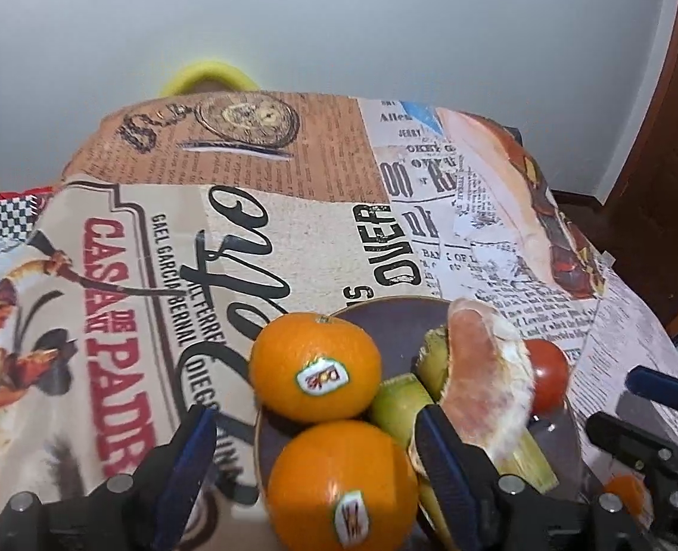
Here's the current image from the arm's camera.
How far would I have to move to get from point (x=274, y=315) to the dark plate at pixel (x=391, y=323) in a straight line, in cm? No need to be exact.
8 centimeters

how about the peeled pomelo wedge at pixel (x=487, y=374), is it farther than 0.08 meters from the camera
Yes

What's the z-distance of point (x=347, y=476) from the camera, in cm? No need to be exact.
12 centimeters

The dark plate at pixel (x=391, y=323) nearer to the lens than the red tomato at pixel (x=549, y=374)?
No

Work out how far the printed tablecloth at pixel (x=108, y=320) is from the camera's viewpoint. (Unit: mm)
215 millimeters

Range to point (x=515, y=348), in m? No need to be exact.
0.16 meters

